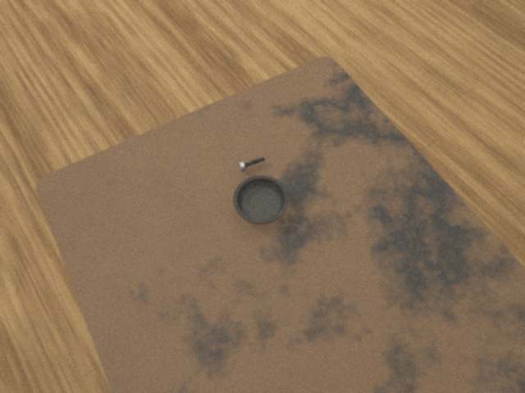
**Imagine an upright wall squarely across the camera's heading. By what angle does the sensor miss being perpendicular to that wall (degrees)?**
30

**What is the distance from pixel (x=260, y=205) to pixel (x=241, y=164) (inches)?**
1.8

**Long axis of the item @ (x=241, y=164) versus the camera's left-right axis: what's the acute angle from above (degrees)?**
23

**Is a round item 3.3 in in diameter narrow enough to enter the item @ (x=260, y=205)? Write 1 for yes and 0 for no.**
0

